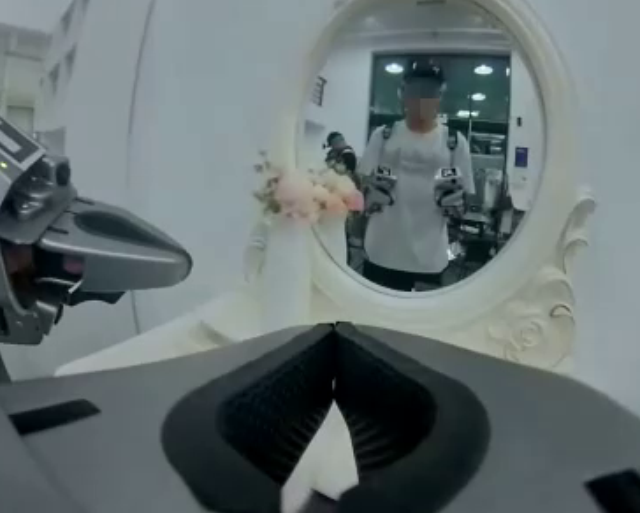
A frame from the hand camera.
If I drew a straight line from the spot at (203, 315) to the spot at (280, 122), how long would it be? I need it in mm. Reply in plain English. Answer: They're about 434 mm apart.
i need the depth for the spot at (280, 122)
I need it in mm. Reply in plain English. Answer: That's 489 mm.
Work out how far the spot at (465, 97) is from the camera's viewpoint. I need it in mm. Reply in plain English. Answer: The camera is 359 mm from the spot at (465, 97).
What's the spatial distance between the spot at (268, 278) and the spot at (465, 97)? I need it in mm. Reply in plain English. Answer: 473 mm
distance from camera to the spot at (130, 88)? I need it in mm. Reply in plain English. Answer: Close to 764 mm.
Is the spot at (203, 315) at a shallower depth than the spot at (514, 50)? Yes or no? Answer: no
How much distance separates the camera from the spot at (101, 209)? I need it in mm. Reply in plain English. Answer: I'd say 180 mm.
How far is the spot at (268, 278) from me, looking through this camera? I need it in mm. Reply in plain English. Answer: Its depth is about 485 mm.
